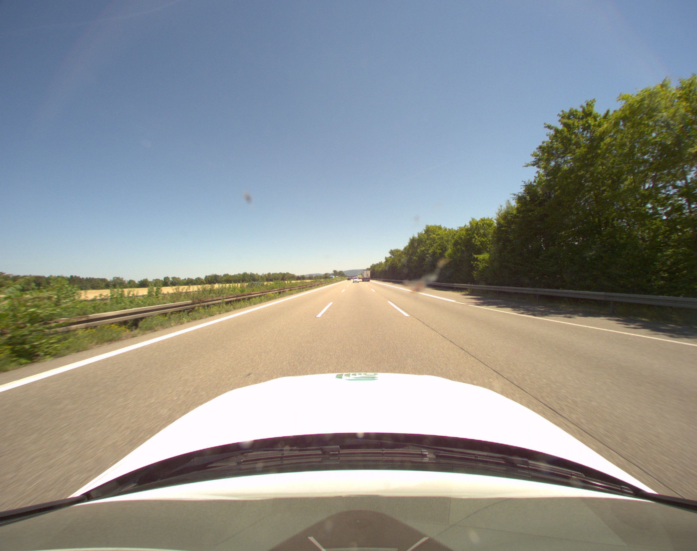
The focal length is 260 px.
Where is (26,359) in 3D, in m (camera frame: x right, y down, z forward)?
(-6.41, 1.66, 5.12)

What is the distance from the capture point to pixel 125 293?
9196mm

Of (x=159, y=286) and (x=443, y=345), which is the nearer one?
(x=443, y=345)

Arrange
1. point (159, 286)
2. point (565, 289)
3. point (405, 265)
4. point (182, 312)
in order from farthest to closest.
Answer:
1. point (405, 265)
2. point (565, 289)
3. point (159, 286)
4. point (182, 312)

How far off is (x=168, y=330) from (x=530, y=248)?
1901 centimetres

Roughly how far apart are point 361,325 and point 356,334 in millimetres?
1283

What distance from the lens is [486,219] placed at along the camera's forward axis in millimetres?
25916

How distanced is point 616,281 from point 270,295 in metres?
19.2

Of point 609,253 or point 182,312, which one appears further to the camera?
point 609,253

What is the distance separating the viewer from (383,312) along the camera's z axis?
36.1 ft

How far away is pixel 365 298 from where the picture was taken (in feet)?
60.3

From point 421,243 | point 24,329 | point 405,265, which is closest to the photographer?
point 24,329

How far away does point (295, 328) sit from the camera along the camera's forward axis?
7.82 meters

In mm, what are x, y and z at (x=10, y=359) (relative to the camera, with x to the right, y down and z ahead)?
(-6155, 1508, 4680)

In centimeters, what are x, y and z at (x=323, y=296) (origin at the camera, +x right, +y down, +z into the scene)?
(-242, 179, 2113)

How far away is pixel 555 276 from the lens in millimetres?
14166

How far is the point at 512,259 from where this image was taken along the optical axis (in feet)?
57.0

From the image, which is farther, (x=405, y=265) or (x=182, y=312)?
(x=405, y=265)

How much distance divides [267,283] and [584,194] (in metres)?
22.5

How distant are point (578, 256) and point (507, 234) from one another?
5.86 metres

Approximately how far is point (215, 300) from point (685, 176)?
19283mm

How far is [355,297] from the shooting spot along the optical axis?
19650 millimetres

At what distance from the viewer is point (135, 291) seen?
9394mm
